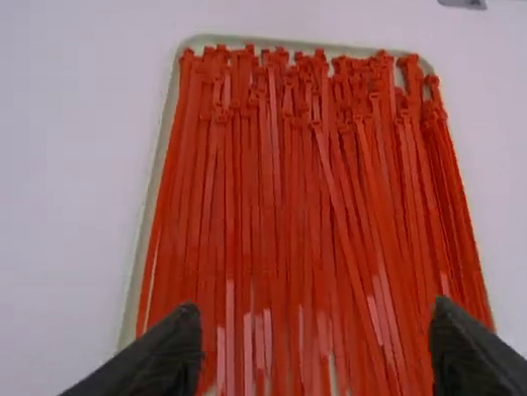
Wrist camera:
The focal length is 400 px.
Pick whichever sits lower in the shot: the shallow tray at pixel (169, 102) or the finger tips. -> the finger tips
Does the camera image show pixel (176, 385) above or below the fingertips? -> below
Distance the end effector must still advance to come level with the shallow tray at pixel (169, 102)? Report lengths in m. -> 0.269
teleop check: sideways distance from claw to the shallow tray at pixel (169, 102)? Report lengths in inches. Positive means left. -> 5.0
